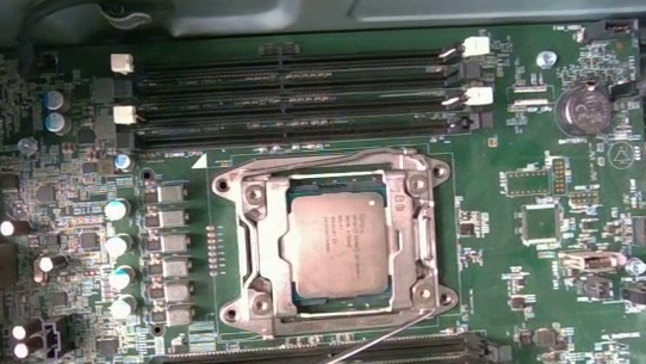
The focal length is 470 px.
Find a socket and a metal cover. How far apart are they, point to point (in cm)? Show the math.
Socket: at (247, 313), depth ≈ 19.8 cm
Metal cover: at (422, 213), depth ≈ 20.0 cm
Gap across the image ≈ 8.5 cm
Depth gap = 20.0 - 19.8 = 0.2 cm
Total distance = sqrt(gap across the image^2 + depth gap^2) = sqrt(8.5^2 + 0.2^2) = 8.5 cm
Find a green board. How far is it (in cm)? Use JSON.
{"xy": [551, 295], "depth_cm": 20.9}
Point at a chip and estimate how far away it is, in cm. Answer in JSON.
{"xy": [342, 245], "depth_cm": 19.6}
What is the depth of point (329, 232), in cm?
19.6
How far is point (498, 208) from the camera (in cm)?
20.8
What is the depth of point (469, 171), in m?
0.207
